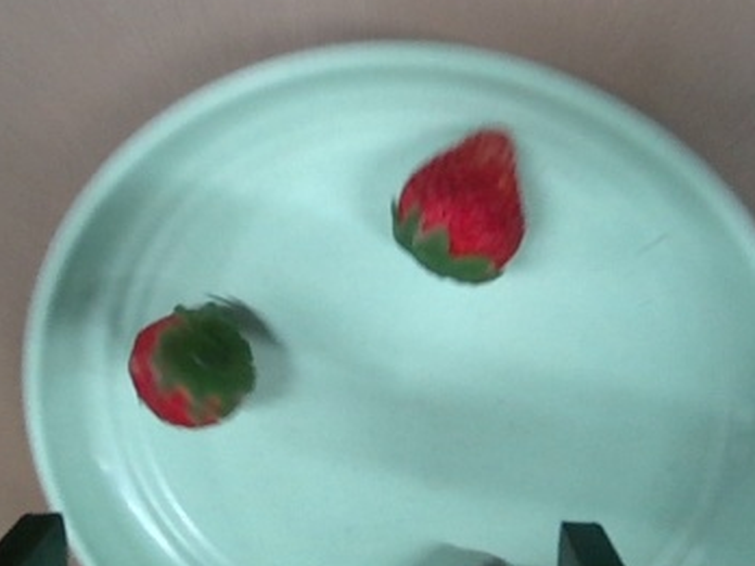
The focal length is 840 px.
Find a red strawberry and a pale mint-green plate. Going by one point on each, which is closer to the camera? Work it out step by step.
Red strawberry: at (458, 211), depth ≈ 19.2 cm
Pale mint-green plate: at (623, 384), depth ≈ 22.3 cm
Compare the depths: 19.2 < 22.3
Answer: red strawberry
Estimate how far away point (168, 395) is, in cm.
21.1
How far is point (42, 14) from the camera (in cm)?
22.1
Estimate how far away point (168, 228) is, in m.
0.222
